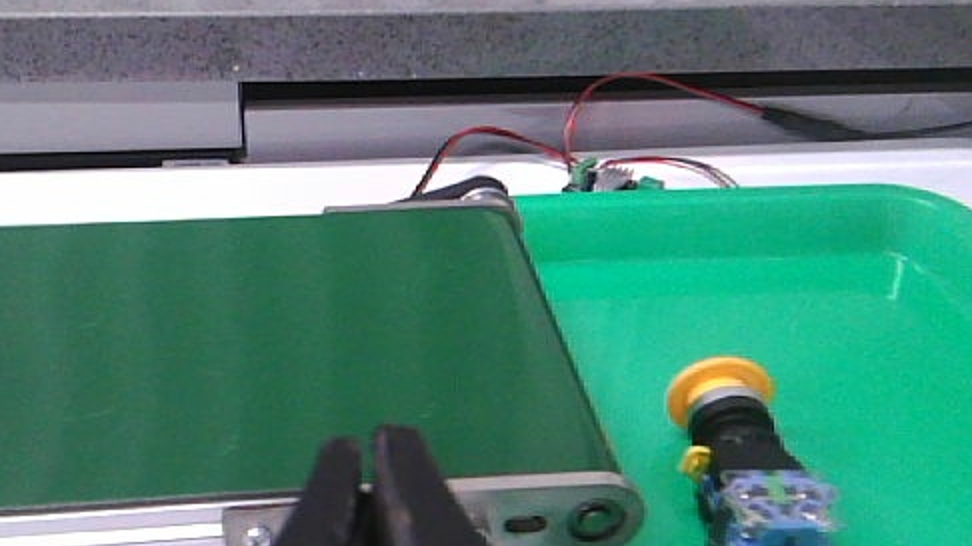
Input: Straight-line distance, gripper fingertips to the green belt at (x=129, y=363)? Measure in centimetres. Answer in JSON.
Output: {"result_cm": 20.9}
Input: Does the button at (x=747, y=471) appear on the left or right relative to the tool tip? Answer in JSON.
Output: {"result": "right"}
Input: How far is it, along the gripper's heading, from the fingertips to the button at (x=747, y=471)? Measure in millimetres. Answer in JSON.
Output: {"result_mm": 170}
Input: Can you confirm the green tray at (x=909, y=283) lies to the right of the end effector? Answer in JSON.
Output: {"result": true}
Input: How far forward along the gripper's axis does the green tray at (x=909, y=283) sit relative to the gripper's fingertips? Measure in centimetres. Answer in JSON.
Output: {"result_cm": 31.2}
